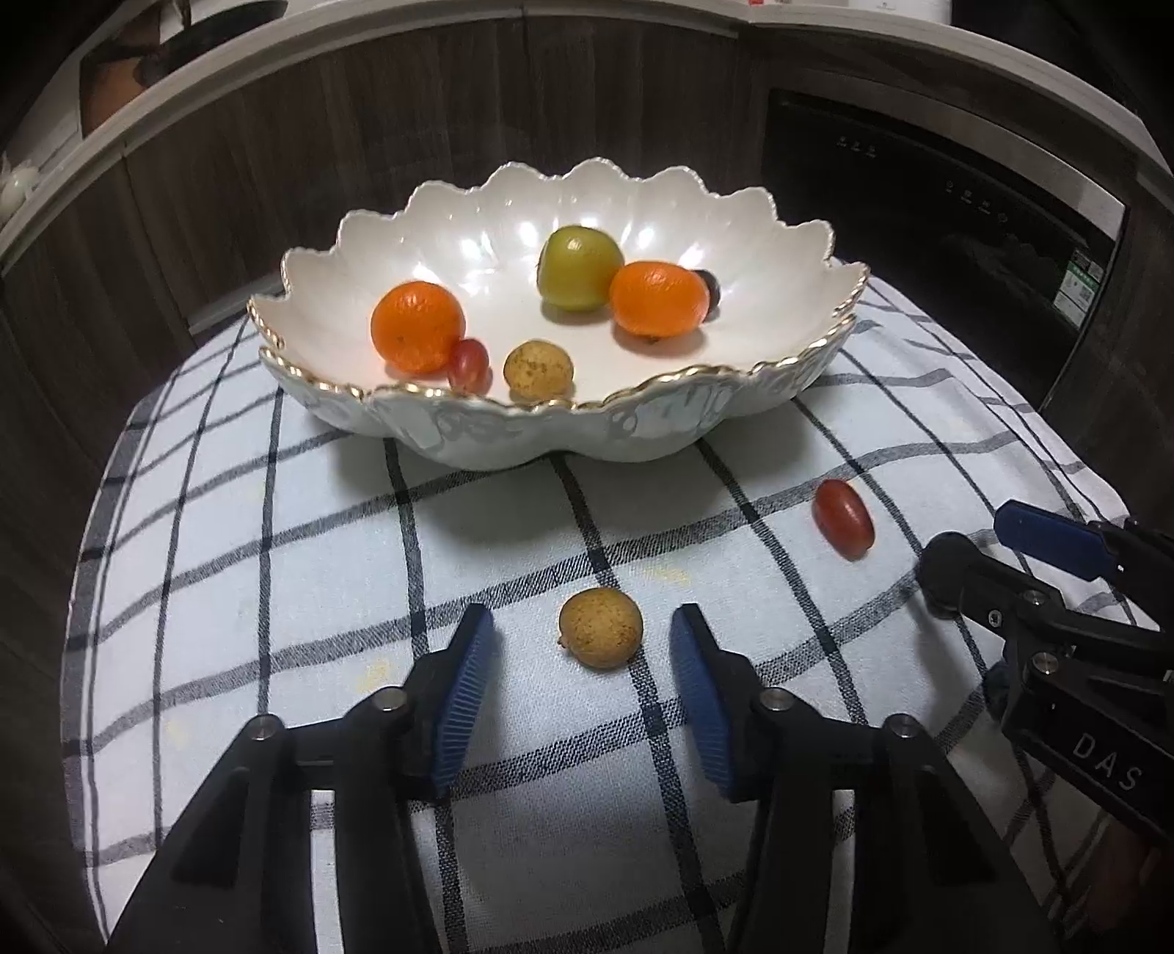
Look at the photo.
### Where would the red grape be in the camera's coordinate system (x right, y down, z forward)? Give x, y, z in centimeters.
(9.1, 0.6, 13.7)

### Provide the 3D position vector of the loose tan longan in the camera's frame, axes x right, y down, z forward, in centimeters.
(0.5, 3.2, 11.2)

